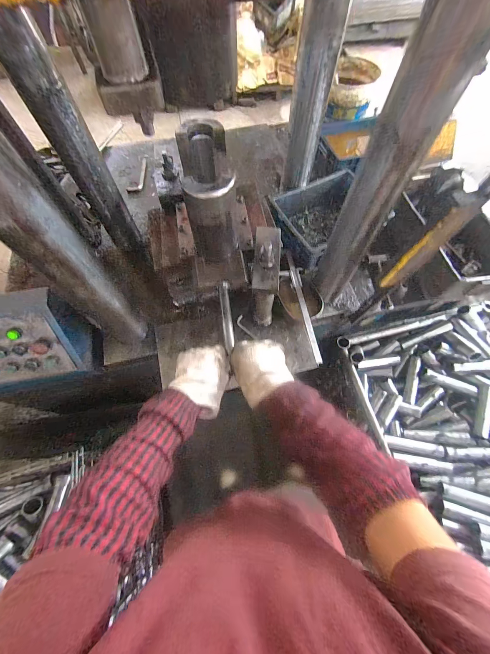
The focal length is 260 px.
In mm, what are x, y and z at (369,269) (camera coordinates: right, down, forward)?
(474, -219, 1004)

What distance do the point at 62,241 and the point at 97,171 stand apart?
1.526ft

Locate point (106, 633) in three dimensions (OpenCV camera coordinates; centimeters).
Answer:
(-10.9, 24.2, 20.8)

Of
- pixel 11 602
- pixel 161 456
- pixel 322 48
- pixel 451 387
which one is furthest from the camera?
pixel 451 387

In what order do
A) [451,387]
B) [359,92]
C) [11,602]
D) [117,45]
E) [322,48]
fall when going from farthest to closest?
[359,92] → [451,387] → [322,48] → [117,45] → [11,602]

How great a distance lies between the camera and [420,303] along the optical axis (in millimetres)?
1075

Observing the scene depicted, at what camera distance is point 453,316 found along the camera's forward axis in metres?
1.14

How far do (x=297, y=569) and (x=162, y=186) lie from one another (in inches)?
37.28

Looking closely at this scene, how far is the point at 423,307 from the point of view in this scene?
110.2 cm

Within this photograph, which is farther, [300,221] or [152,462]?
[300,221]

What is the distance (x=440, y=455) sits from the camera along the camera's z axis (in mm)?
937

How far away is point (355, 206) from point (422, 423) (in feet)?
2.91

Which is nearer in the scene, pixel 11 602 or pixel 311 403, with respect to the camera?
pixel 11 602

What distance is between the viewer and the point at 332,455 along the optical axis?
364 mm

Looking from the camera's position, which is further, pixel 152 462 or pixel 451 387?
pixel 451 387

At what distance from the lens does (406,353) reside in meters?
1.19

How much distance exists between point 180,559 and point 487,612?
0.923ft

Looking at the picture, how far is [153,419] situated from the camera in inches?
17.00

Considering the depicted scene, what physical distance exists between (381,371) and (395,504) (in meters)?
0.92

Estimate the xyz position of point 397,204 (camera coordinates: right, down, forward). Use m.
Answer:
(0.572, -0.459, 0.990)

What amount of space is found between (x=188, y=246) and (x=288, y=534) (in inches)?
25.79

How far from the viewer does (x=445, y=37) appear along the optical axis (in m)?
0.34

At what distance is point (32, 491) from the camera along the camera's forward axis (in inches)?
35.11
